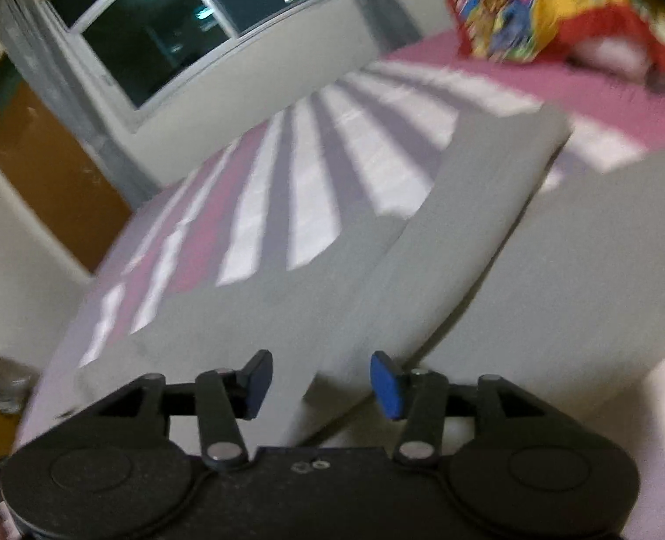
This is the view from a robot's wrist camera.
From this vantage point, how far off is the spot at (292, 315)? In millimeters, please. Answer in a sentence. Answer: The distance from the camera to the spot at (292, 315) is 265 millimeters.
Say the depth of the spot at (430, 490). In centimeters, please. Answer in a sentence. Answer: From the viewpoint of this photo, the spot at (430, 490) is 4.5 centimeters away.
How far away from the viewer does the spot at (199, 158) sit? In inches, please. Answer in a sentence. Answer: Seen from the camera, the spot at (199, 158) lies at a depth of 71.2 inches.
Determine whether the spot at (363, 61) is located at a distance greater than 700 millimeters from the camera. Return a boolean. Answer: true
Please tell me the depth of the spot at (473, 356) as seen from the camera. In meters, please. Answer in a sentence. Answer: The spot at (473, 356) lies at roughly 0.172 meters from the camera.
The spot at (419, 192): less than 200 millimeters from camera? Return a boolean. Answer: false
